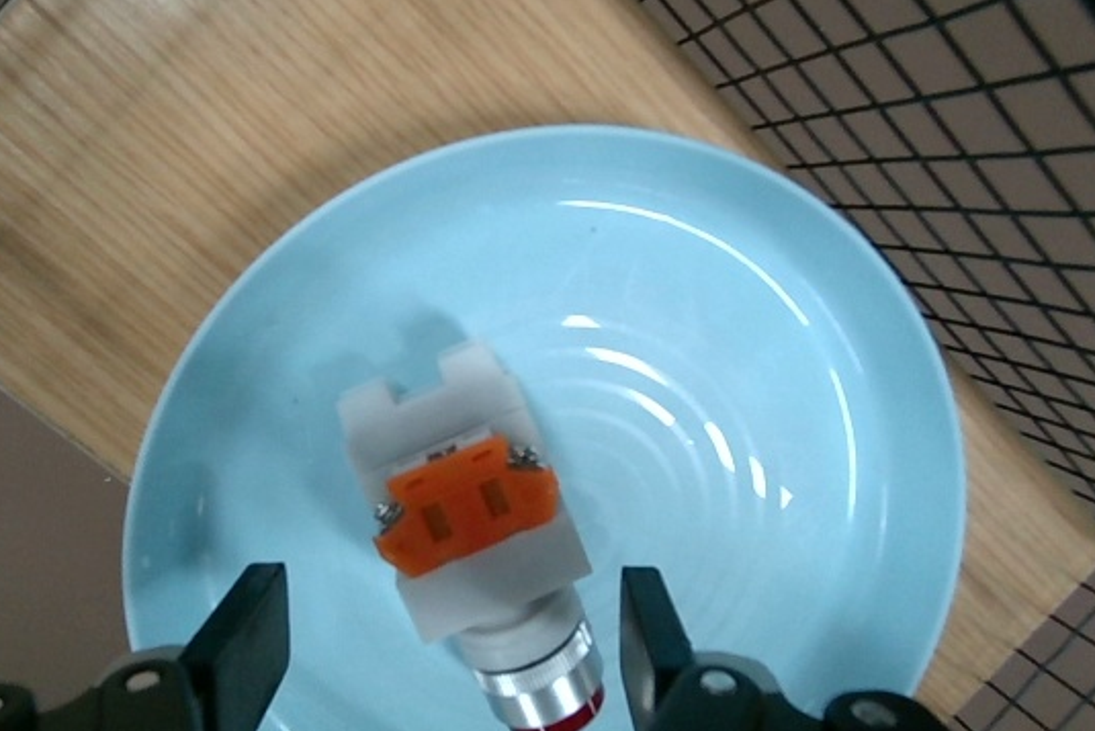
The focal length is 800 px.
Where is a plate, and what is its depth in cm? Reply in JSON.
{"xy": [741, 361], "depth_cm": 18.6}
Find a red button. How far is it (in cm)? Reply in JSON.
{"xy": [561, 727], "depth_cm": 16.6}
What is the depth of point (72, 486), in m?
0.325
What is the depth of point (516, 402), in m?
0.171
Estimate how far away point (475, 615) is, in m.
0.154
